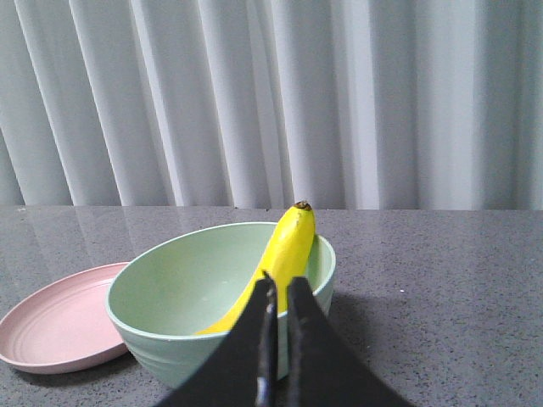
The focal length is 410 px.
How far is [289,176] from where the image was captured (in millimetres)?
769

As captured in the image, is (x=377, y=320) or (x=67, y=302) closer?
(x=377, y=320)

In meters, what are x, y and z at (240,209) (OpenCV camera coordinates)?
(-0.067, 0.030, 0.805)

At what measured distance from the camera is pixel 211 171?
0.825m

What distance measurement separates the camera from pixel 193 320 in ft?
1.392

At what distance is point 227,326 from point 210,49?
51.5 cm

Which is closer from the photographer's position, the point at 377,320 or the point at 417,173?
the point at 377,320

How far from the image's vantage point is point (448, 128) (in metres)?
0.640

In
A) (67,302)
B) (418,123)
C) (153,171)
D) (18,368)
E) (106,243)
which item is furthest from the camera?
(153,171)

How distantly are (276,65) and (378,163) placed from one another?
0.784 feet

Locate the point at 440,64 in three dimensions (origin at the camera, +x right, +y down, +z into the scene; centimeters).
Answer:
(24.4, -19.2, 61.7)

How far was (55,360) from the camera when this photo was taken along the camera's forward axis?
0.417 meters

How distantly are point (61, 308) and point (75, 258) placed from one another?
180 mm

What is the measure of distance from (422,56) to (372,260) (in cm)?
32.2

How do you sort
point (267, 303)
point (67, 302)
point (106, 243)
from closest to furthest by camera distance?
1. point (267, 303)
2. point (67, 302)
3. point (106, 243)

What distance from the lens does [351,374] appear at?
6.9 centimetres

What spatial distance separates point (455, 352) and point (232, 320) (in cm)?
19.6

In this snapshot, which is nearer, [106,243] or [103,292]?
[103,292]

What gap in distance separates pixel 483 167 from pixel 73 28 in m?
0.778

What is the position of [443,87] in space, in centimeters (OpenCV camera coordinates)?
(25.2, -16.0, 62.5)

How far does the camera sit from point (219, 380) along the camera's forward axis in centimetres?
7.0

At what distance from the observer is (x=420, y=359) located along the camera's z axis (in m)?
0.360

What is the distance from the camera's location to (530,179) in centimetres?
63.4
